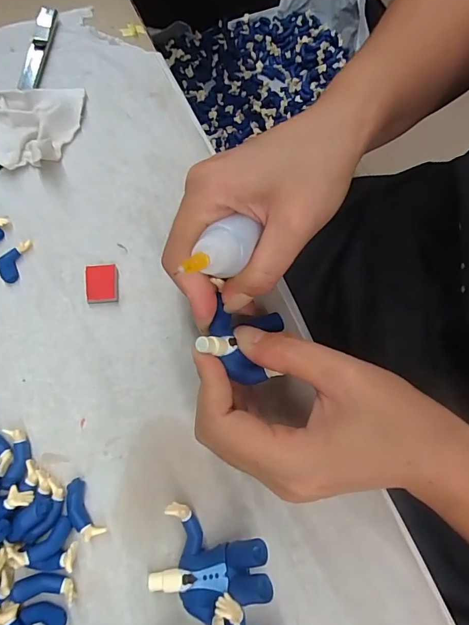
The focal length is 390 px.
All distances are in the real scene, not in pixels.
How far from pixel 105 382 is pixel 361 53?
228 millimetres

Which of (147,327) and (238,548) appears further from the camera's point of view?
(147,327)

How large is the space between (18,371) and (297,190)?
0.582 feet

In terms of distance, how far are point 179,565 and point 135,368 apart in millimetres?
98

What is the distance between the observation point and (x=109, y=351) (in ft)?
0.731

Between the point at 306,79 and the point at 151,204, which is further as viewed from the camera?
the point at 306,79

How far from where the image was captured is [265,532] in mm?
202

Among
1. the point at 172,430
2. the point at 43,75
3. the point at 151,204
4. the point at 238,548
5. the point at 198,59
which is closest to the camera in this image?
the point at 238,548

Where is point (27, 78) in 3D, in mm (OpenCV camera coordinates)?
(-149, -168, 270)

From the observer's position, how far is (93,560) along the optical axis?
0.639 ft

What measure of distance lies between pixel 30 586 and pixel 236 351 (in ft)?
0.476

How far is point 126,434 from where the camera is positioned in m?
0.211

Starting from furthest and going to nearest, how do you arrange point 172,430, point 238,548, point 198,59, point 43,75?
point 198,59 → point 43,75 → point 172,430 → point 238,548

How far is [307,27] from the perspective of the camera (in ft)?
1.984

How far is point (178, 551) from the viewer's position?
197mm

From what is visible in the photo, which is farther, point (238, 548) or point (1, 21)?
point (1, 21)

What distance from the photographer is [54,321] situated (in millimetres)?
225

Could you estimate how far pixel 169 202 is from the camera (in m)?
0.249

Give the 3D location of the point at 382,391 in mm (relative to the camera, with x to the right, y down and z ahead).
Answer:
(59, 32, 164)

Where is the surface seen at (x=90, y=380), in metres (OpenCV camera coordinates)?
(-0.081, 0.038, 0.218)

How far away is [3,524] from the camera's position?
0.583 feet

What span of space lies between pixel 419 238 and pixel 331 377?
0.540ft

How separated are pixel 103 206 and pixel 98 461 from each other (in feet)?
0.504
